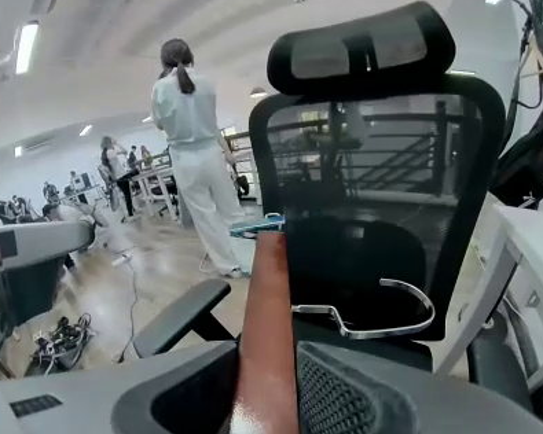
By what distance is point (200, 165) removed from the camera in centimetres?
118.0

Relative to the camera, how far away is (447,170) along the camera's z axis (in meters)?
0.304

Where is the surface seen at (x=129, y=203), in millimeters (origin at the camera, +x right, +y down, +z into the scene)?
(-2526, -283, 3335)

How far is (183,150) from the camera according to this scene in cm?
116.1

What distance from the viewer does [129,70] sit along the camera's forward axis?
375.1cm

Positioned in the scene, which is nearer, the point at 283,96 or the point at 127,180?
the point at 283,96

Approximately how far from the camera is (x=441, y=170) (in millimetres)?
310

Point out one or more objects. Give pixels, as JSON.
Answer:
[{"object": "metal hook", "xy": [375, 334]}, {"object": "brown wooden clothes hanger", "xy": [266, 337]}]

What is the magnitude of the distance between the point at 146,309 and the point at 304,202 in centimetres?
142.1

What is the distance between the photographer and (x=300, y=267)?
50.1 cm

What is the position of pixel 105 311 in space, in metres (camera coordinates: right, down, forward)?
(-1.316, 0.709, 1.276)

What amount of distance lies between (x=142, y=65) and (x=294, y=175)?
5.778 metres

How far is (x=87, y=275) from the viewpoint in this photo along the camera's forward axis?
1831mm

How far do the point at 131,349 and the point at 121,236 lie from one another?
233.1 cm

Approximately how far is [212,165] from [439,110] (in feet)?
3.664

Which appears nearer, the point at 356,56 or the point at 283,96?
the point at 356,56

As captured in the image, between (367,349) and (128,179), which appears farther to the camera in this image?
(128,179)

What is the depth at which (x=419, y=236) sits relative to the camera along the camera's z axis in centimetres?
34.6
